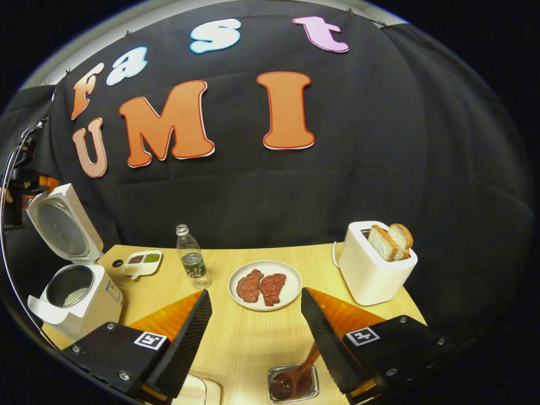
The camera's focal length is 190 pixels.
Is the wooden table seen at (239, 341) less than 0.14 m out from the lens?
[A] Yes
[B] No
B
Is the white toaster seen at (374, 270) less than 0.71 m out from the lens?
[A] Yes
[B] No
A
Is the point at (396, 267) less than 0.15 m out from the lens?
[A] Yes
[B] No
B
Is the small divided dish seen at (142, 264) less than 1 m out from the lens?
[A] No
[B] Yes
B
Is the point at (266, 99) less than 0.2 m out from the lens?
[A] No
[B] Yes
A
